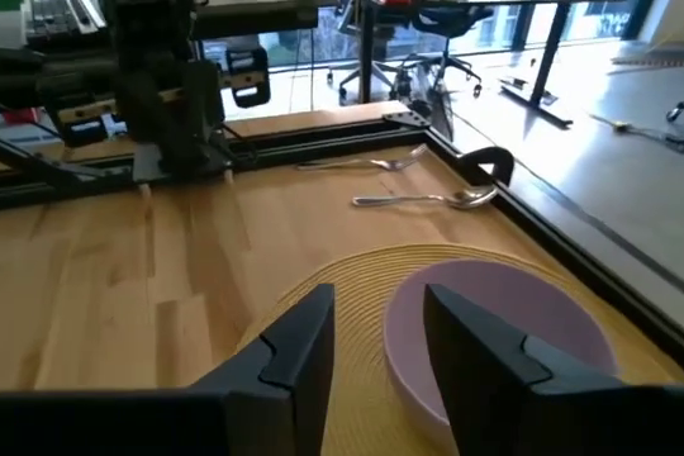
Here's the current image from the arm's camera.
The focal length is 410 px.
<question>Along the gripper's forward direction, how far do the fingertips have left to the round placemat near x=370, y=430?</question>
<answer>~0.123 m.</answer>
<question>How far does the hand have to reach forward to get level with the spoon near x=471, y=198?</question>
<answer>~0.401 m.</answer>
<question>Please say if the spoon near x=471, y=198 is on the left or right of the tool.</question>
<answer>Right.</answer>
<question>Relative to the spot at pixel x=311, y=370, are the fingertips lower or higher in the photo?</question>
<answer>Higher.</answer>
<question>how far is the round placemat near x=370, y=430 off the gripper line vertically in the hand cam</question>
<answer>0.176 m down.</answer>
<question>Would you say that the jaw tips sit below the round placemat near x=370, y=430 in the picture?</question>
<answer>No.</answer>
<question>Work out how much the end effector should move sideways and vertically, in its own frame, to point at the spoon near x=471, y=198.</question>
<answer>0.145 m right / 0.089 m down.</answer>
